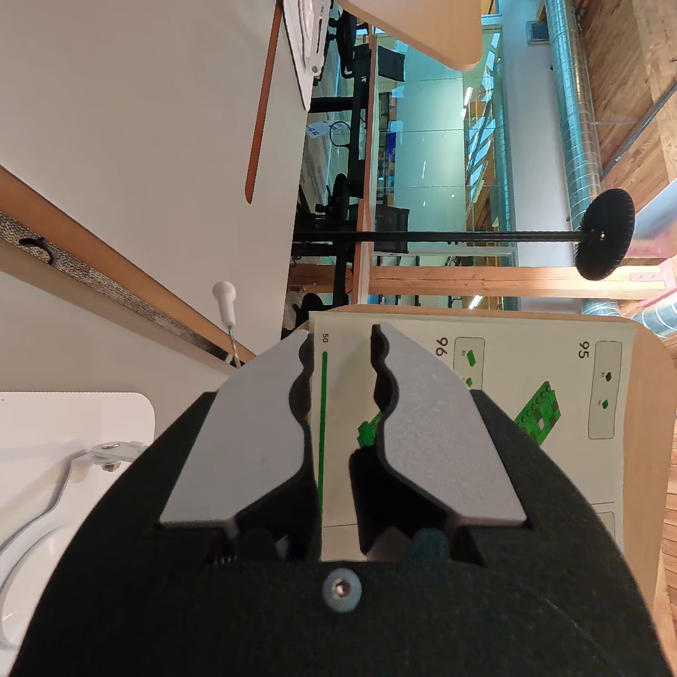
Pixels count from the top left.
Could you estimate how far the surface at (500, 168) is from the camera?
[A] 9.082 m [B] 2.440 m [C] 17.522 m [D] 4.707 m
D
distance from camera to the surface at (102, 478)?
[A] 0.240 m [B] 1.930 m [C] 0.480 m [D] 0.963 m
A
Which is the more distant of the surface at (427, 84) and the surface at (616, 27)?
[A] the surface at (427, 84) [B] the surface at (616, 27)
A
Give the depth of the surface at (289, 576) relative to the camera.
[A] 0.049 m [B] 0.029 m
A
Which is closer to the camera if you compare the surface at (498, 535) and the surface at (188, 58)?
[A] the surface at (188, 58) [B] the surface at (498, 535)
B
